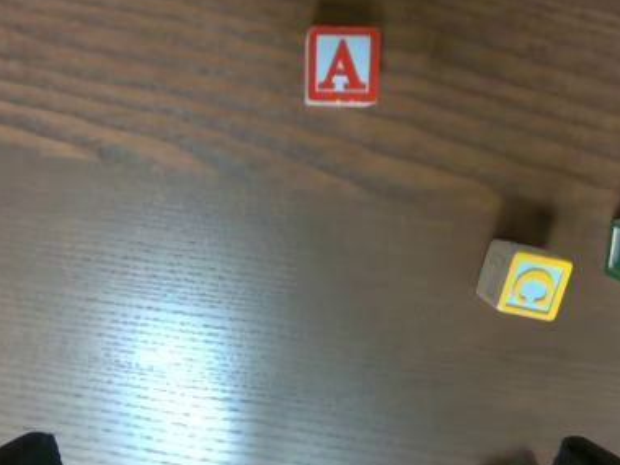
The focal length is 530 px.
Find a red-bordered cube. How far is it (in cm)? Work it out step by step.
Location: (341, 48)
Edge pixels: (342, 28), (342, 105)
Size in the image = 105 − 28 = 77 px
True size ≈ 3.0 cm
Distance from the camera = focal length × true size ÷ size in the image = 530 × 3.0 ÷ 77 = 20.6 cm
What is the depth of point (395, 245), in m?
0.273
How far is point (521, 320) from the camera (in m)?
0.286
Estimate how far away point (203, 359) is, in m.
0.285
